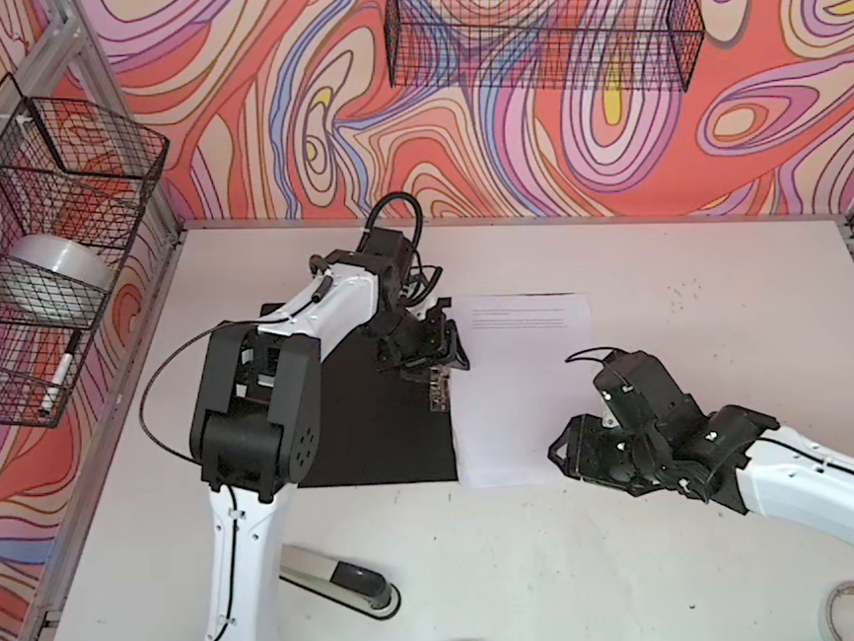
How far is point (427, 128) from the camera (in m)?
1.141
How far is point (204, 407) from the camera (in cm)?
60.6
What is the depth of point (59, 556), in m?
0.915
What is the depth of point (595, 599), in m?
0.849
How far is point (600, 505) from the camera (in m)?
0.921
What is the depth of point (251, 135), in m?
1.145
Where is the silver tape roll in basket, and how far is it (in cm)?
(62, 256), 75.8 cm
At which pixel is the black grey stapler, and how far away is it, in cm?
(362, 590), 79.9 cm
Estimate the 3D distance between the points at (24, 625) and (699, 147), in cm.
115.0
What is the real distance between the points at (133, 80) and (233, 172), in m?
0.205
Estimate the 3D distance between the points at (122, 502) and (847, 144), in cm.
120.0
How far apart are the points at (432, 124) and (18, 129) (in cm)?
55.5
